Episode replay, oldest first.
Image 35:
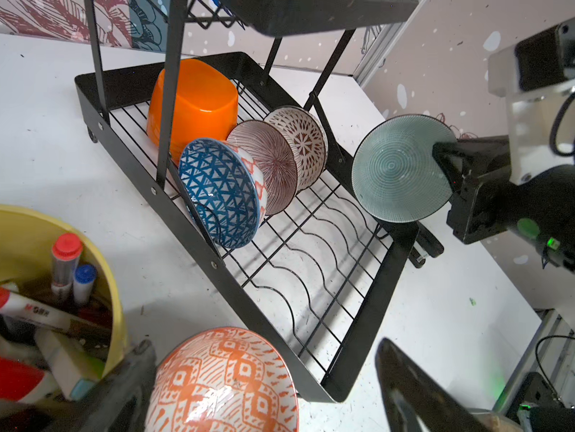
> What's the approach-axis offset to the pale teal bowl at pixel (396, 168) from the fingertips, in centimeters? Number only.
20.9
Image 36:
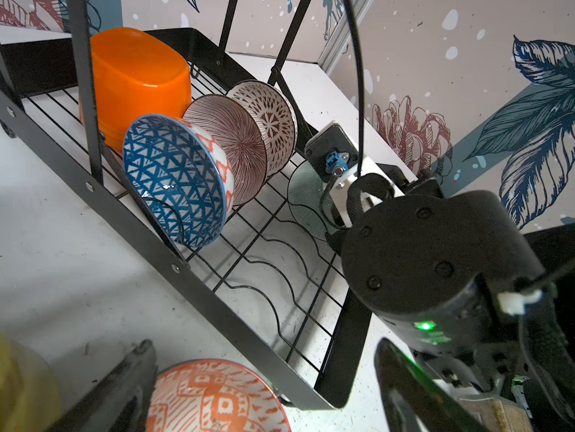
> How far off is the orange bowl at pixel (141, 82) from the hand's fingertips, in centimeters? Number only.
23.2
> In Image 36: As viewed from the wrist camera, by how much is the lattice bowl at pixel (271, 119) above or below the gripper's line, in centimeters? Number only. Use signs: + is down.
-4.8
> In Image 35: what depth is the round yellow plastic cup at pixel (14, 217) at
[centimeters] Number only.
11.1
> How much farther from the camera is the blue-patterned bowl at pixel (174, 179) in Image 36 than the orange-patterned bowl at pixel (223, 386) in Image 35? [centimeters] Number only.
5.2
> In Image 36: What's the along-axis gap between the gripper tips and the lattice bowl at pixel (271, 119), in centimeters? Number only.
24.7
